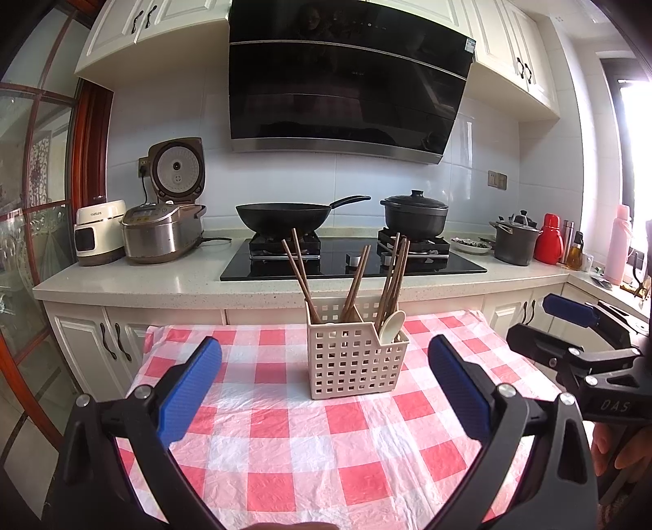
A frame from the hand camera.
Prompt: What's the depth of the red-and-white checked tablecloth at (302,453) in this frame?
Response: Around 26.7 cm

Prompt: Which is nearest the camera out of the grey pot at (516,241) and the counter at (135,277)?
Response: The counter

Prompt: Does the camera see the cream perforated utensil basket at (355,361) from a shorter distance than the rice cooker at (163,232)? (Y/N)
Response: Y

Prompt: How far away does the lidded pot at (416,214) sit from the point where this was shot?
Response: Around 76.8 cm

